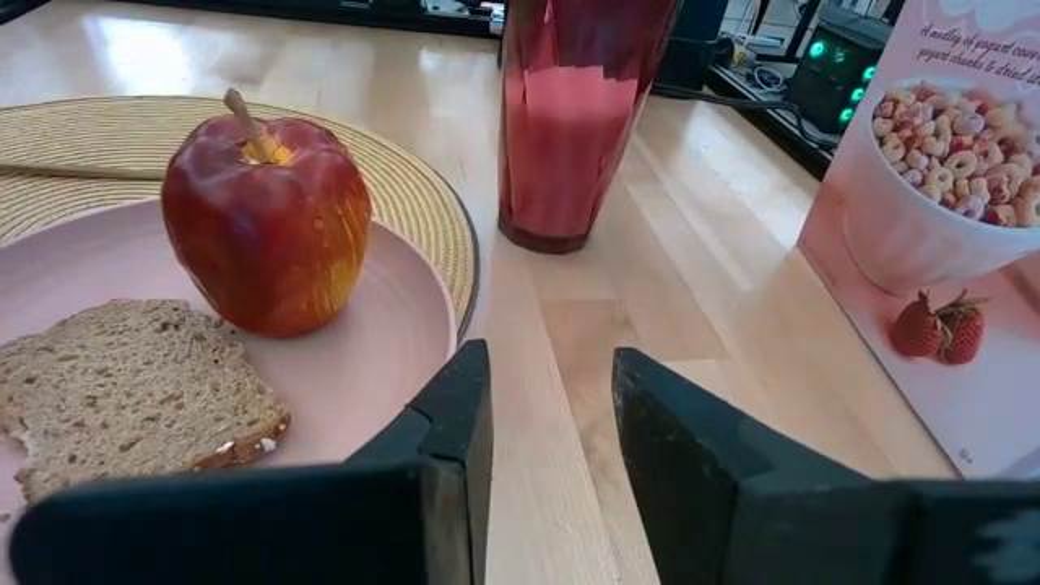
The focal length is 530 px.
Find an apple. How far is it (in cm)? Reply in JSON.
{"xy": [265, 192], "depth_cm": 18.2}
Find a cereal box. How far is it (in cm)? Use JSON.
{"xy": [918, 242], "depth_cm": 26.7}
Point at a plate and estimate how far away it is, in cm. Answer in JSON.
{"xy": [348, 372], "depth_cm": 22.2}
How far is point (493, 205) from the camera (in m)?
0.36
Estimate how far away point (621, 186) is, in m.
0.41
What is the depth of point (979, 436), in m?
0.23
